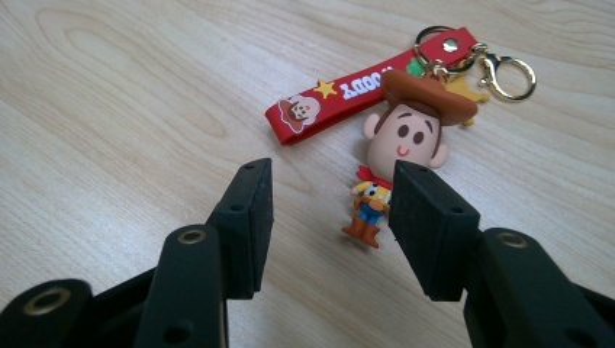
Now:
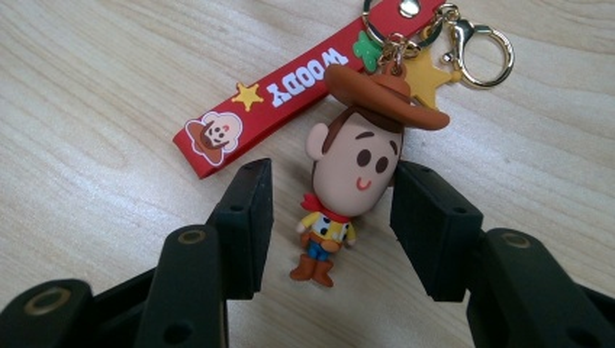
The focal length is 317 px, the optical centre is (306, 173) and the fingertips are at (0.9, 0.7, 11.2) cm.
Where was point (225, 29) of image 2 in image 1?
[306, 44]
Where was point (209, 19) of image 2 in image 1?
[293, 36]
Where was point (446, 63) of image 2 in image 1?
[482, 85]
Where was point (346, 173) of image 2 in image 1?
[390, 144]
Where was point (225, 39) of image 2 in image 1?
[305, 50]
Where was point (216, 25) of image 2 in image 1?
[298, 40]
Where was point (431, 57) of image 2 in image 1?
[468, 82]
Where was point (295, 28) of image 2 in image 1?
[361, 46]
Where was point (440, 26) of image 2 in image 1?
[473, 60]
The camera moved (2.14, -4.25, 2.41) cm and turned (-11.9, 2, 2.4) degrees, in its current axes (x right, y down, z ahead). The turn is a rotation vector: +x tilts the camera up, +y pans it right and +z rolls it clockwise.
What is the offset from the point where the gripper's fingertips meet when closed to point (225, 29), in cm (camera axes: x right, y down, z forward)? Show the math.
In image 1: (306, 44)
Lens distortion: small
Without the rotation = (306, 44) rotated by (11.9, -2, -2.4) degrees = (287, -41)
Parallax in y = -41 - 29 = -70 px
Pixels from centre = -41 - 173 = -214 px
Depth = (focal length * move down - pixels from centre * move ahead) / parallax = (317 * (-4.25) - (-214) * 2.41) / (-70) = (-1347.25 - (-515.74)) / (-70) = -831.51 / (-70) = 11.9 cm
Right of the camera = (x - centre x) * depth / focal length = (225 - 306) * 11.9 / 317 = -3.0 cm
Down from the camera = (y - centre y) * depth / focal length = (29 - 173) * 11.9 / 317 = -5.4 cm
From the fingertips = (right, down, depth) - fingertips = (-3.0, -5.4, 11.9) - (0.9, 0.7, 11.2) = (-3.9, -6.1, 0.7) cm
Would closing now pinch that exact spot? no
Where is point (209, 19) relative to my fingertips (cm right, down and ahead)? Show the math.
In image 1: (293, 36)
Lens distortion: small
Without the rotation = (293, 36) rotated by (11.9, -2, -2.4) degrees = (272, -51)
Parallax in y = -51 - 19 = -70 px
Pixels from centre = -51 - 173 = -224 px
Depth = (focal length * move down - pixels from centre * move ahead) / parallax = (317 * (-4.25) - (-224) * 2.41) / (-70) = (-1347.25 - (-539.84)) / (-70) = -807.41 / (-70) = 11.5 cm
Right of the camera = (x - centre x) * depth / focal length = (209 - 306) * 11.5 / 317 = -3.5 cm
Down from the camera = (y - centre y) * depth / focal length = (19 - 173) * 11.5 / 317 = -5.6 cm
From the fingertips = (right, down, depth) - fingertips = (-3.5, -5.6, 11.5) - (0.9, 0.7, 11.2) = (-4.4, -6.3, 0.3) cm
Would closing now pinch that exact spot? no
